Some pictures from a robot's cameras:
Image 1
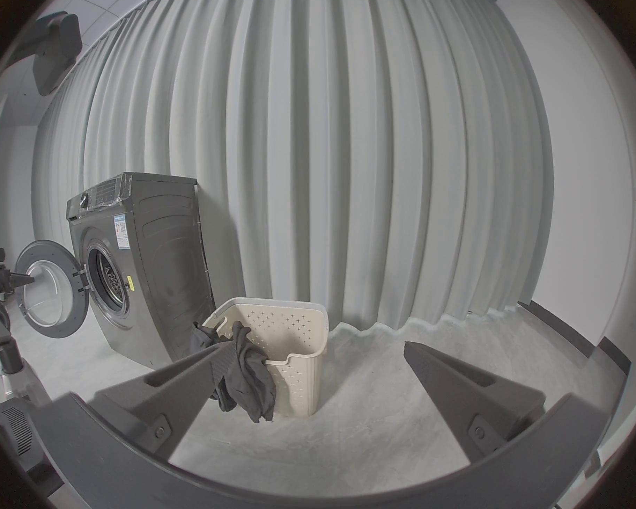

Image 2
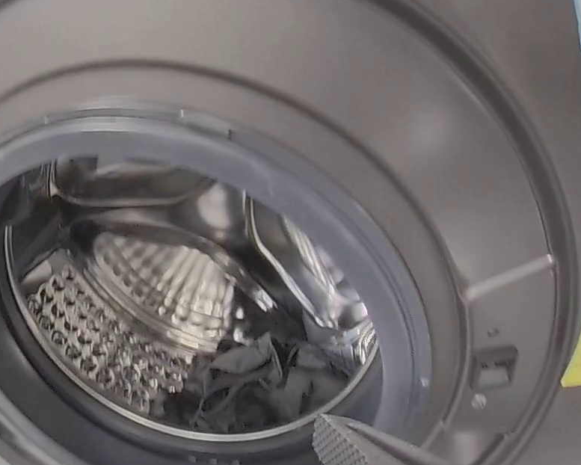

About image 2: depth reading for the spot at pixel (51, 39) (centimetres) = 13.4
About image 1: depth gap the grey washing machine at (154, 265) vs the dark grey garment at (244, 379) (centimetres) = 12.9
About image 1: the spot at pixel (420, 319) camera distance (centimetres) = 101.7
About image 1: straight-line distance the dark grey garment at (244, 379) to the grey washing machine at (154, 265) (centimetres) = 50.5
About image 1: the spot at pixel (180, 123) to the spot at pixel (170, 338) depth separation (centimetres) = 12.7
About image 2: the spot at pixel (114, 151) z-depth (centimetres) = 15.1
